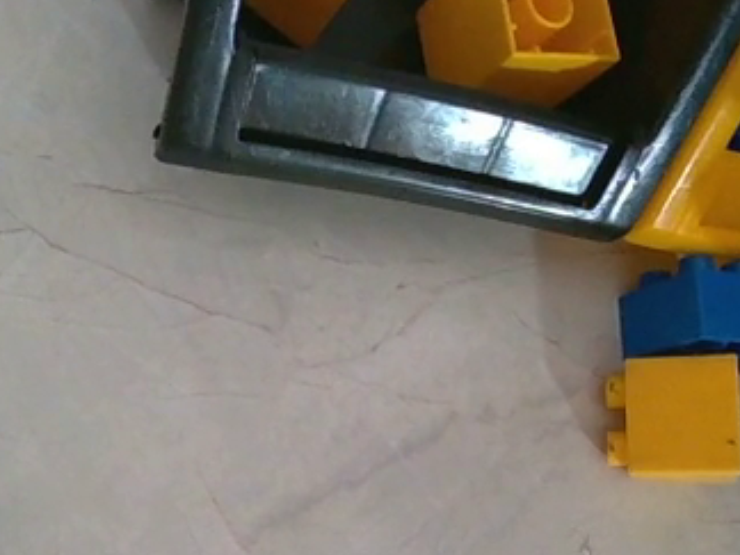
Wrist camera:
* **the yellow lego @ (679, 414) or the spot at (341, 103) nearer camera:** spot at (341, 103)
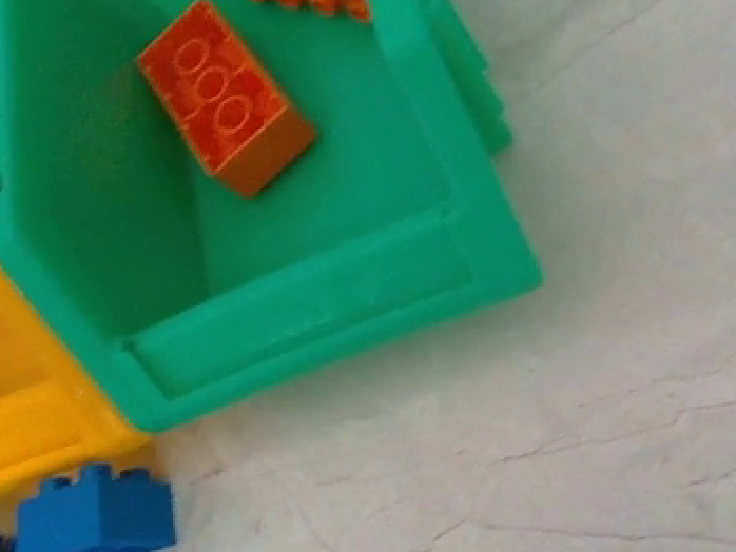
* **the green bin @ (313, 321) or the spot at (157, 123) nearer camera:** green bin @ (313, 321)
